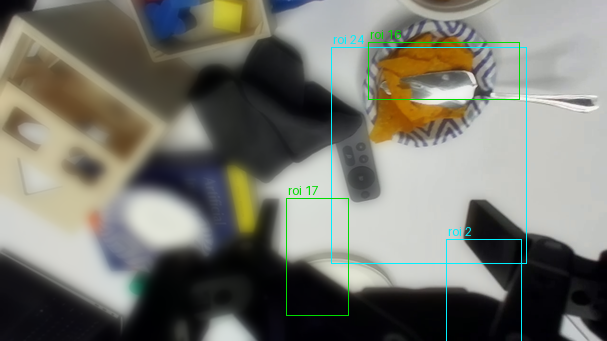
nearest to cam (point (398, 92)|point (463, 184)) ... point (398, 92)
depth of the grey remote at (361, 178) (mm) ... 502
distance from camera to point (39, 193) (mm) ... 376
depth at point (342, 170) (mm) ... 497
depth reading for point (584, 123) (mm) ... 455
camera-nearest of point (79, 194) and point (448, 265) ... point (79, 194)
